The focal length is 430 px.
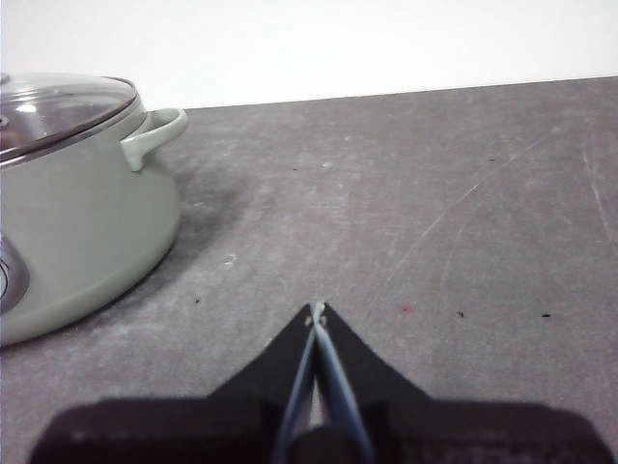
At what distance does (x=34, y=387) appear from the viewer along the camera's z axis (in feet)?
0.938

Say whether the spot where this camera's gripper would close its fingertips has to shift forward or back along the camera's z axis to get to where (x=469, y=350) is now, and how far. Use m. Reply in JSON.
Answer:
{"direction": "forward", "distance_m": 0.136}

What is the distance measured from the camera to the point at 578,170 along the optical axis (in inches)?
17.23

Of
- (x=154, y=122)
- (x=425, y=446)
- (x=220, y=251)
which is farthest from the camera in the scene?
(x=220, y=251)

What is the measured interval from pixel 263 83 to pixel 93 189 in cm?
53.0

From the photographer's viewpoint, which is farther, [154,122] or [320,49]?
[320,49]

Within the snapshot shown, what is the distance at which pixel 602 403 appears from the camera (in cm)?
23.0

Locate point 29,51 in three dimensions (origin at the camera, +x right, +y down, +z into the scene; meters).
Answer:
(-0.526, -0.328, 0.797)

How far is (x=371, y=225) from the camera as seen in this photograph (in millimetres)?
402

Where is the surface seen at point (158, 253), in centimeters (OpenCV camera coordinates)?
(-12.9, 1.9, 35.8)

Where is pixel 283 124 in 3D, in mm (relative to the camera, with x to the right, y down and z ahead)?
(-52, -165, 674)

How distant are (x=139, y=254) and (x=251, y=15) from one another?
52.7cm

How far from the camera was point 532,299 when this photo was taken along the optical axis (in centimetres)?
29.9

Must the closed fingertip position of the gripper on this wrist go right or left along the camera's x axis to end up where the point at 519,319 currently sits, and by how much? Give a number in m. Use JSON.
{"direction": "right", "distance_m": 0.132}

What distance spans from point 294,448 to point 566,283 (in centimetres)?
28.7

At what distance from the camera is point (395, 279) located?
334mm

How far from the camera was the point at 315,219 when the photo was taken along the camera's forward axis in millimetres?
423

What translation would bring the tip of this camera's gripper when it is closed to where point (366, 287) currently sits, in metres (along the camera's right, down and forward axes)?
(0.038, 0.017, 0.196)

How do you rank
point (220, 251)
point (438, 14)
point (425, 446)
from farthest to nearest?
point (438, 14), point (220, 251), point (425, 446)

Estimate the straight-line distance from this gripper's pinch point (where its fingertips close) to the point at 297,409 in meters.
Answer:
0.042

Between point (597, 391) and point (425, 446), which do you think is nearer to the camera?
point (425, 446)

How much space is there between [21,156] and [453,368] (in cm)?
28.5

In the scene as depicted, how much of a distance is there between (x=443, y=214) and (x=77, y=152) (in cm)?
29.9

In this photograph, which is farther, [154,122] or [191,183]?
[191,183]

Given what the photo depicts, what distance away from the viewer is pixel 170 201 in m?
0.373

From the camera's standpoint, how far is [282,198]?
1.538ft

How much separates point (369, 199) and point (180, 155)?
30.7 cm
